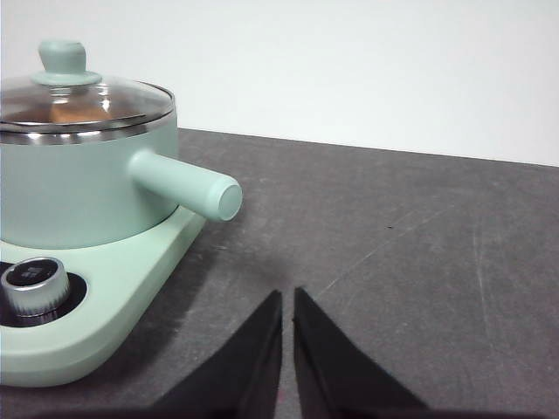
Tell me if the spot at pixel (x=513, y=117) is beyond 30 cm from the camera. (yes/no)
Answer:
yes
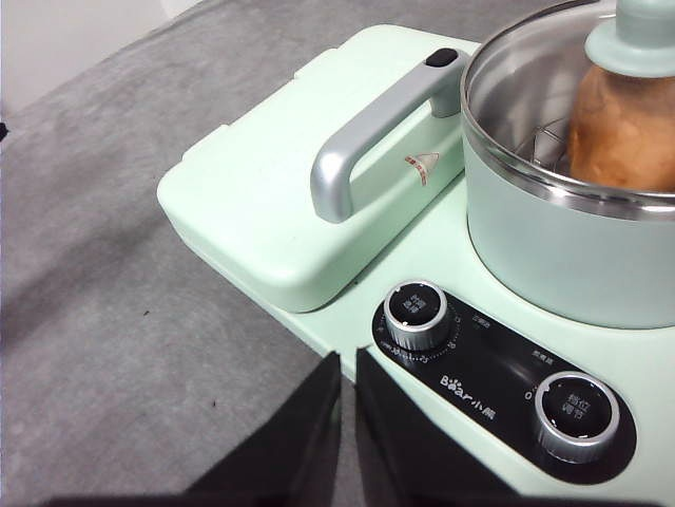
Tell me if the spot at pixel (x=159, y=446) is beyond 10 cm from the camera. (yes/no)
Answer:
yes
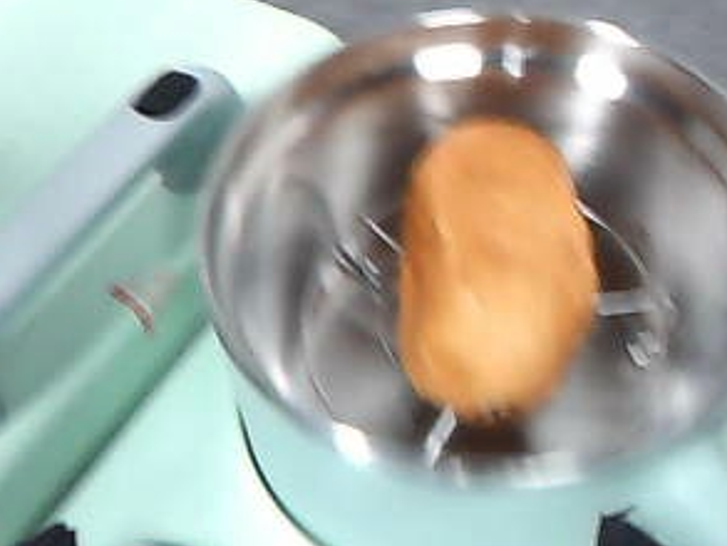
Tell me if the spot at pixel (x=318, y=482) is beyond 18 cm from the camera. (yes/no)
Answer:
yes
